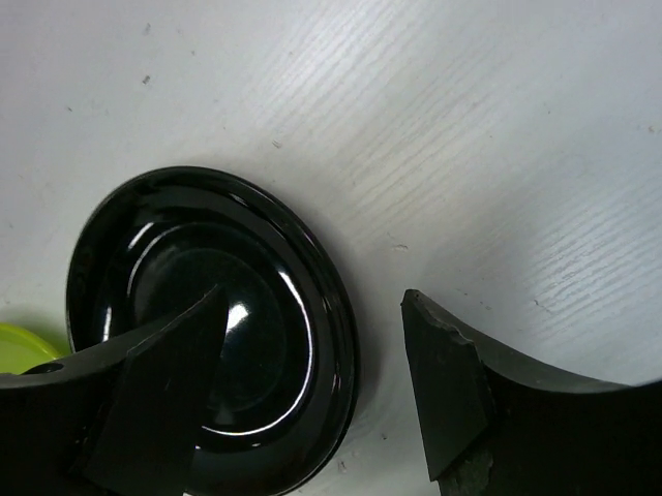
Is the closest approach of the TCP's axis to the black plate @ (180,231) within 30 millimetres?
[a] Yes [b] No

[b] No

Along the viewing direction, how far away is the black plate?
[a] 125 millimetres [b] 181 millimetres [c] 60 millimetres [d] 87 millimetres

[b] 181 millimetres

